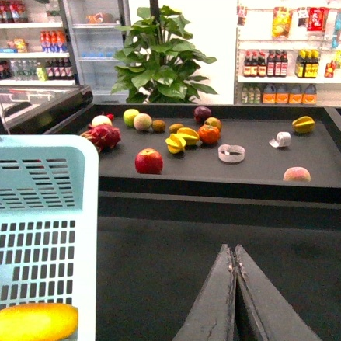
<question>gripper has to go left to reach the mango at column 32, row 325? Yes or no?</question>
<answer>yes</answer>
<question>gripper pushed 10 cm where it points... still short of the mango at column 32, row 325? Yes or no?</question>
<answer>yes</answer>
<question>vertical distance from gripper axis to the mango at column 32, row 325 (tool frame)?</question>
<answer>down by 29.2 cm</answer>
